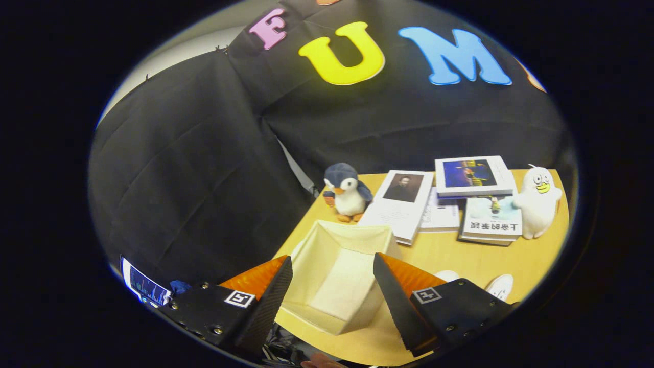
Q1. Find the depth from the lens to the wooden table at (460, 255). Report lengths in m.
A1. 0.301 metres

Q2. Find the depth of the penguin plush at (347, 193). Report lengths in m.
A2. 0.531 metres

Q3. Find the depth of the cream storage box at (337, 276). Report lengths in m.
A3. 0.439 metres

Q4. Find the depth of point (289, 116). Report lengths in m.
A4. 0.847 metres

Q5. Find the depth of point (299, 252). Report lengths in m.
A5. 0.367 metres

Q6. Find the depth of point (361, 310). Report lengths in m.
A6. 0.216 metres

